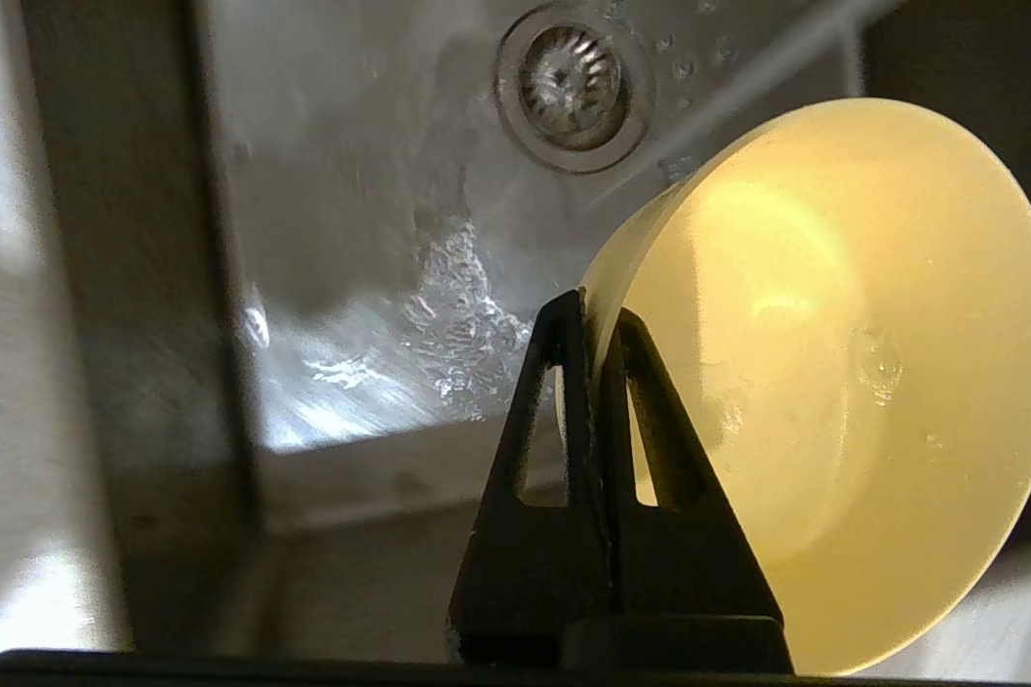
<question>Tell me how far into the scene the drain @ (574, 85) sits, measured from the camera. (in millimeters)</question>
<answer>Maybe 452 mm.</answer>
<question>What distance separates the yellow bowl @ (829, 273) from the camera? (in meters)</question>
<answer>0.171 m, roughly.</answer>
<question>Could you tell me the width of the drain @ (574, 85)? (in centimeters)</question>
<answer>About 11.9 cm across.</answer>
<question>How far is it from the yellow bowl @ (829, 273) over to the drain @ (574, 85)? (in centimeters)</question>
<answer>Close to 32.8 cm.</answer>
